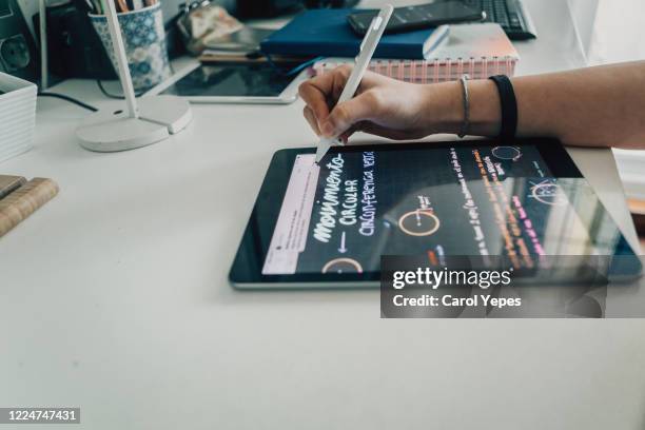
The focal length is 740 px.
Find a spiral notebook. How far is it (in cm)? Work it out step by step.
Location: (450, 57)
Edges: (317, 72), (515, 51)
Size in the image = sqrt((515 - 317)**2 + (72 - 51)**2) = 199 px
True size ~ 19.1 cm
Distance from the camera = focal length * true size / size in the image = 740 * 19.1 / 199 = 71.0 cm
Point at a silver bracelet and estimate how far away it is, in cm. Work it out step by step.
Location: (465, 106)
Edges: (465, 75), (465, 135)
Size in the image = 135 - 75 = 60 px
True size ~ 4.9 cm
Distance from the camera = focal length * true size / size in the image = 740 * 4.9 / 60 = 60.4 cm
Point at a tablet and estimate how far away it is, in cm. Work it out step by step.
Location: (416, 209)
Edges: (246, 228), (597, 196)
Size in the image = sqrt((597 - 246)**2 + (228 - 196)**2) = 352 px
True size ~ 24.2 cm
Distance from the camera = focal length * true size / size in the image = 740 * 24.2 / 352 = 50.9 cm
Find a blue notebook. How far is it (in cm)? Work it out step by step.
Location: (343, 38)
Edges: (269, 36), (440, 42)
Size in the image = sqrt((440 - 269)**2 + (42 - 36)**2) = 171 px
True size ~ 18.1 cm
Distance from the camera = focal length * true size / size in the image = 740 * 18.1 / 171 = 78.3 cm
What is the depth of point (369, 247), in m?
0.48
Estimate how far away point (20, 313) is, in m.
0.47
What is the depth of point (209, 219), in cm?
53.0
